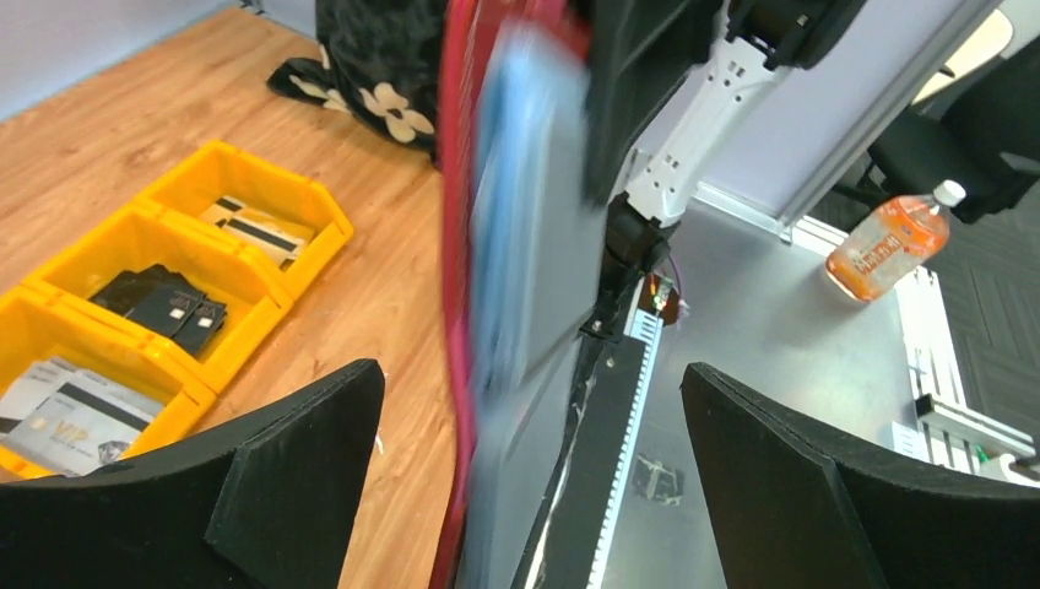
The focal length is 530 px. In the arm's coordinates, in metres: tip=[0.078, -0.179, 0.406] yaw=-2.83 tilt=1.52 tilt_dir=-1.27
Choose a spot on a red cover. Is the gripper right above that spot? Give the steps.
Red cover: at (464, 82)
Spot straight below the gripper: (526, 365)
Offset right in the picture ~ -0.028 m
Offset up in the picture ~ 0.008 m
Picture right, in the arm's axes = (cos(yaw), sin(yaw)) = (cos(-2.83), sin(-2.83)) = (-0.952, -0.307)
Picture up, in the arm's axes = (-sin(yaw), cos(yaw)) = (0.307, -0.952)
Move = offset right * picture right + offset up * picture up = -0.028 * (-0.952, -0.307) + 0.008 * (0.307, -0.952) = (0.029, 0.001) m
Target = tip + move = (0.078, -0.179) + (0.029, 0.001) = (0.107, -0.178) m
Distance to move = sqrt(0.029**2 + 0.001**2) = 0.029 m
Lined up (within 0.02 m)? 0.029 >= 0.02, so no
